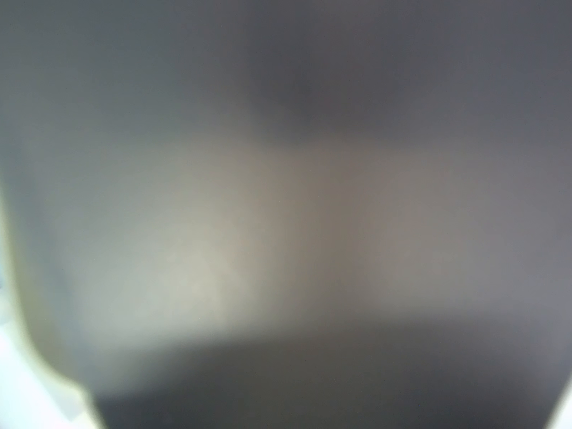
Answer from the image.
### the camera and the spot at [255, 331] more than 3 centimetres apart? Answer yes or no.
Yes.

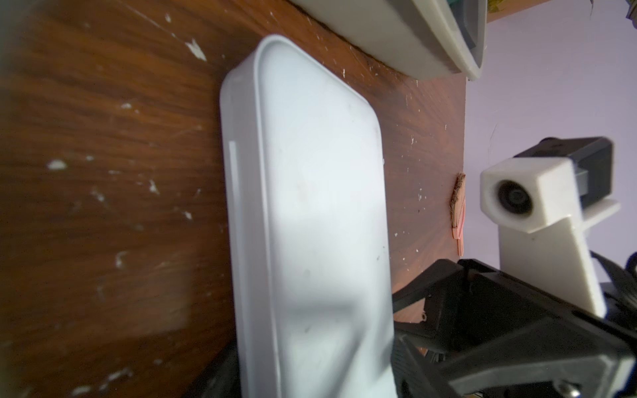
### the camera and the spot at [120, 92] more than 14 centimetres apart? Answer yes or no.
No.

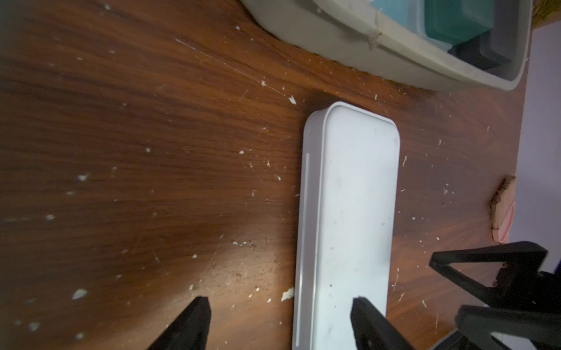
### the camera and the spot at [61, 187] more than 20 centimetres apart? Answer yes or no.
No.

